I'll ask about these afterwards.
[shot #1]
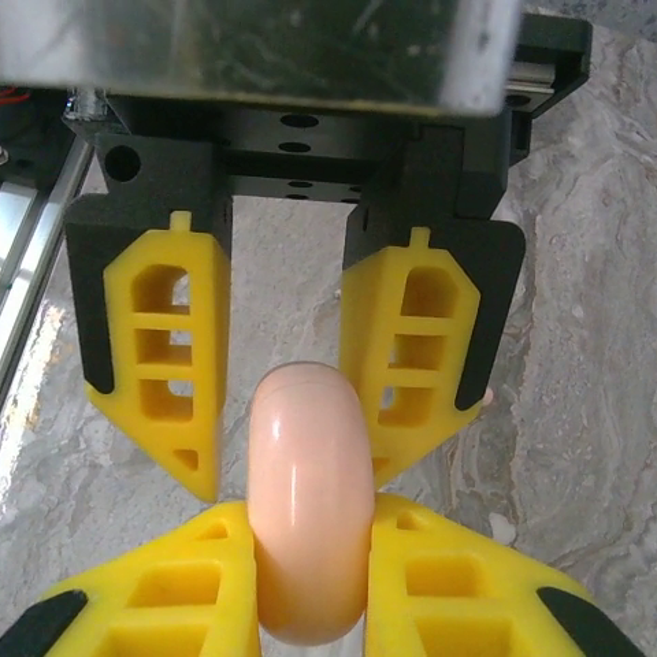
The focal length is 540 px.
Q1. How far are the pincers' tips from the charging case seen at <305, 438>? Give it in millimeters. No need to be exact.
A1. ~22 millimeters

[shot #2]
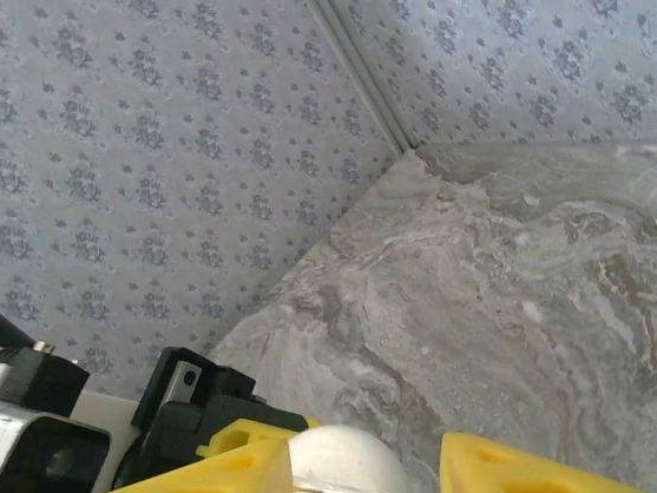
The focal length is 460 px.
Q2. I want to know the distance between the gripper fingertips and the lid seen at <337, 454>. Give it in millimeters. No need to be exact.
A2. ~30 millimeters

